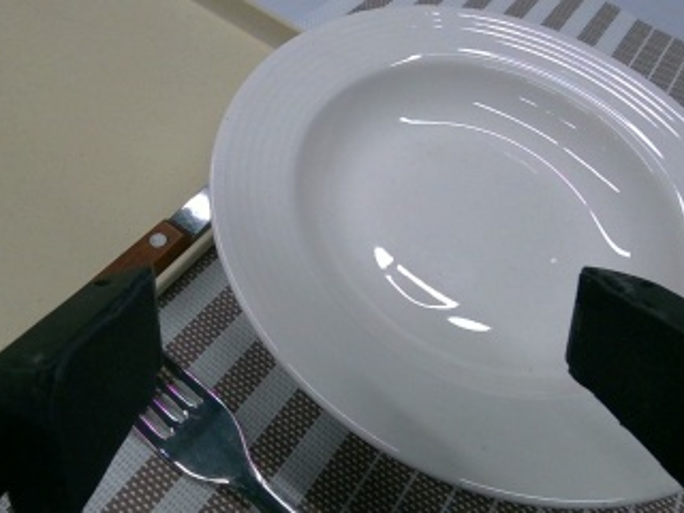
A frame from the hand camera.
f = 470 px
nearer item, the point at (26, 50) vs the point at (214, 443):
The point at (214, 443)
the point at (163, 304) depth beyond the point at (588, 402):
2.2 centimeters
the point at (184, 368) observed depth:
15.5 centimeters
